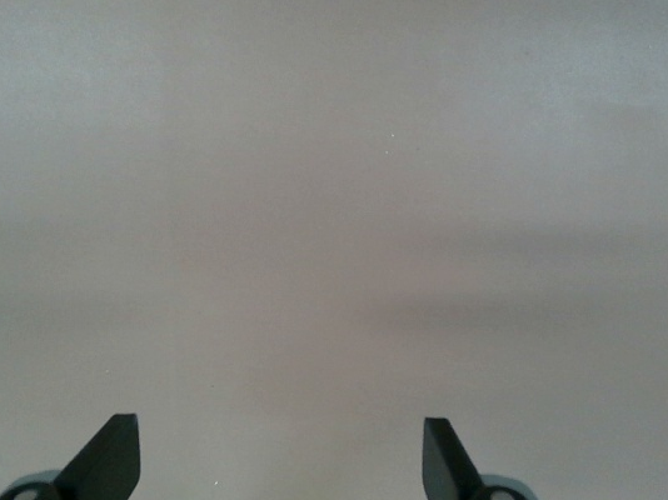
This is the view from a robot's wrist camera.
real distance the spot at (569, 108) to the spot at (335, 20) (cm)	27.0
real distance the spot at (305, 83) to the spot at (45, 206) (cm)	31.9
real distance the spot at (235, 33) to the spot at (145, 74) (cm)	10.4
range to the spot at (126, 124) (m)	0.512
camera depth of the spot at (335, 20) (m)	0.500
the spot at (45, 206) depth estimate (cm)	52.6
